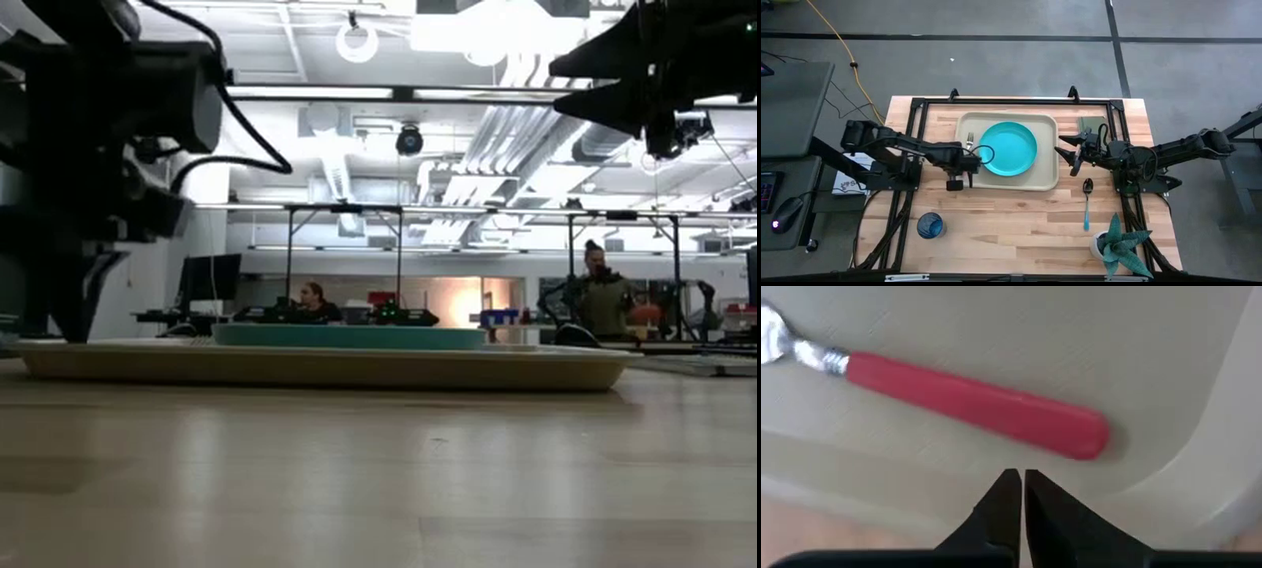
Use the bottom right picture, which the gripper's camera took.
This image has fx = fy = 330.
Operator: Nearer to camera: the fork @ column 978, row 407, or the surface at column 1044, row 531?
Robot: surface at column 1044, row 531
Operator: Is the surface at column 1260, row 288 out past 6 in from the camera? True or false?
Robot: False
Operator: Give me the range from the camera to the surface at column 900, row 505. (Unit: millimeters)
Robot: 151
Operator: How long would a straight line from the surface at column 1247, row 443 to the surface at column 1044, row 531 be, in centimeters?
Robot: 8.3
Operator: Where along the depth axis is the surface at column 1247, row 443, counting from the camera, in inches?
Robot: 4.5
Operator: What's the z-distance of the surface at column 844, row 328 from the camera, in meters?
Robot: 0.126
